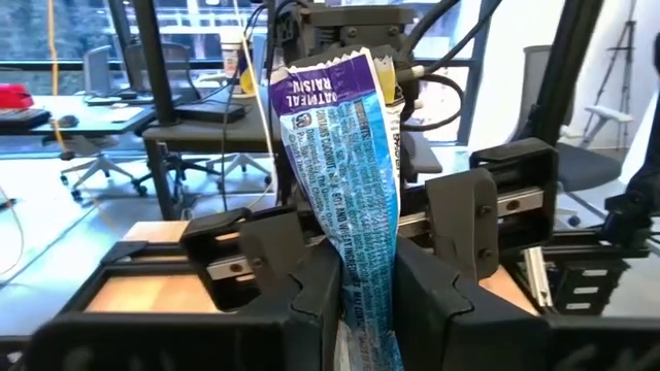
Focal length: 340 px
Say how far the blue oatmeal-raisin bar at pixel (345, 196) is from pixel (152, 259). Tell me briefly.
My estimate is 0.636 metres.

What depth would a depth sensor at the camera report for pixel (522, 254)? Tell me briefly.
Pixel (522, 254) sits about 0.611 metres away.

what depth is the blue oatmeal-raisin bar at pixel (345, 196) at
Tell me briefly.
Estimated at 0.083 metres.

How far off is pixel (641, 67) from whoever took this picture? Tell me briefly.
The depth is 2.915 metres.

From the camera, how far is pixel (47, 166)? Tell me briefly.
About 2.968 metres from the camera.

